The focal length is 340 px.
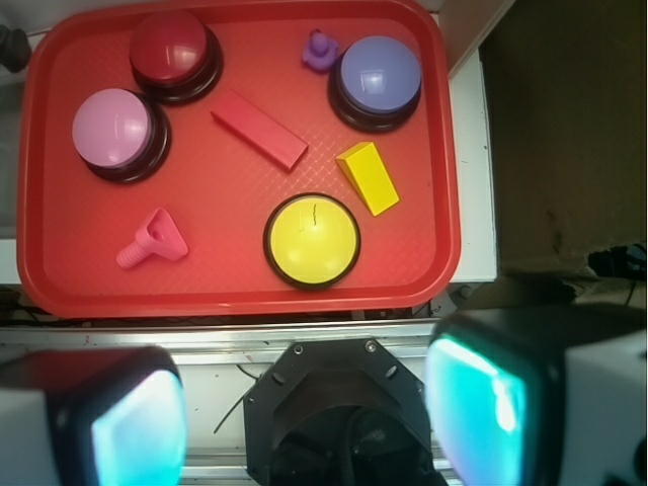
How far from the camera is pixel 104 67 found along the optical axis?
0.313 meters

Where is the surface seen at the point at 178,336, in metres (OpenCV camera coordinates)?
(-0.113, 0.078, 0.289)

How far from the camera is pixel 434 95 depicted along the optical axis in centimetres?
31.6

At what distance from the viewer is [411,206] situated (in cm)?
31.7

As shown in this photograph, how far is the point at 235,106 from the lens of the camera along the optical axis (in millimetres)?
305

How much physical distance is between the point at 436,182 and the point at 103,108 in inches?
12.11

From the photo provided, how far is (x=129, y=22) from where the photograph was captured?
1.012 feet

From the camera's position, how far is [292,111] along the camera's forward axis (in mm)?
318

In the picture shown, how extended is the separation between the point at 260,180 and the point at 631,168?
0.961 feet

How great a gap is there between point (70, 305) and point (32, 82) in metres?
0.220

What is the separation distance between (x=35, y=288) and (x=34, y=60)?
22.3cm

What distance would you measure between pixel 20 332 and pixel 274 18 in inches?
15.51

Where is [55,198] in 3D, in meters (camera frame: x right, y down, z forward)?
(-0.240, -0.046, 0.302)

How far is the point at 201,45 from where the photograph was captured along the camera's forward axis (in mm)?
290

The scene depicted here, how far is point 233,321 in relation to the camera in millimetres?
298

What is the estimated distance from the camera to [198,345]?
0.290m

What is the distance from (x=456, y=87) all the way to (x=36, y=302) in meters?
0.458

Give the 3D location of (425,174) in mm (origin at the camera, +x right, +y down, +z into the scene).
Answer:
(114, -71, 321)
